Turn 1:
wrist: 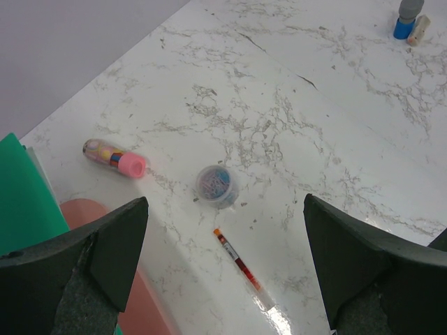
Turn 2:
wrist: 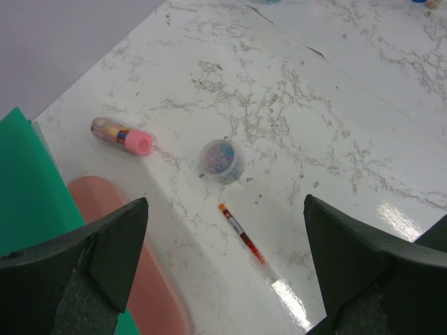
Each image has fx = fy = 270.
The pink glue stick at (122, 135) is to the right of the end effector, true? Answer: No
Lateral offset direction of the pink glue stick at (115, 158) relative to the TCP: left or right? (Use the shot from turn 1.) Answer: Left
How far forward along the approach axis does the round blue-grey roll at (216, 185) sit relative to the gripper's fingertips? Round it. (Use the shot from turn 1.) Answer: ~17 cm
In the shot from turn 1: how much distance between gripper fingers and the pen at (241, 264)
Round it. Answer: ~30 cm
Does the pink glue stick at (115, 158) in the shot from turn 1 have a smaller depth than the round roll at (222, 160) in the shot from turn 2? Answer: No
